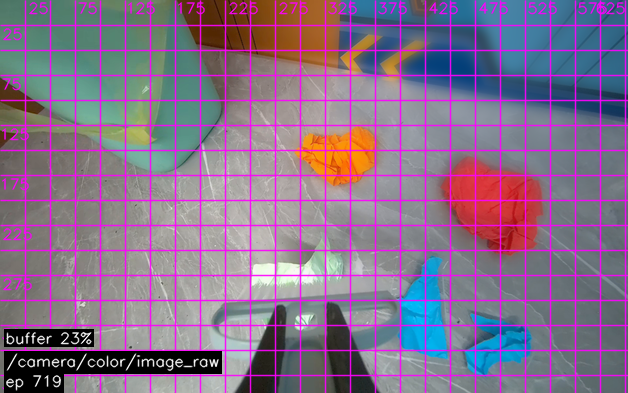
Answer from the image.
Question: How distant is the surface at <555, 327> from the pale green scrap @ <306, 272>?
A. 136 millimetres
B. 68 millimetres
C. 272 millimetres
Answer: C. 272 millimetres

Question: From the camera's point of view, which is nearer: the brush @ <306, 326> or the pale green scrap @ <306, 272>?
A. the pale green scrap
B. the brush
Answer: B. the brush

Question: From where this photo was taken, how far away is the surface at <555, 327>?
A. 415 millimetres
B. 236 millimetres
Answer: B. 236 millimetres

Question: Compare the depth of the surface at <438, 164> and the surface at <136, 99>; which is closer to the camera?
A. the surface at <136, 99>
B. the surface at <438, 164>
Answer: A. the surface at <136, 99>

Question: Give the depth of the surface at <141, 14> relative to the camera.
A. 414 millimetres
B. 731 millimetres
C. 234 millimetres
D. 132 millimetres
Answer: C. 234 millimetres

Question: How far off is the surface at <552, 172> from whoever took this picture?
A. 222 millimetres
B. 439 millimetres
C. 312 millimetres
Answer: C. 312 millimetres

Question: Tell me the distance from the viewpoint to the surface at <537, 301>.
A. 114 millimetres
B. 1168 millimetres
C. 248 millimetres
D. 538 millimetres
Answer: C. 248 millimetres

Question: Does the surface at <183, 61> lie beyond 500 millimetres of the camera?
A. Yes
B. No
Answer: B. No

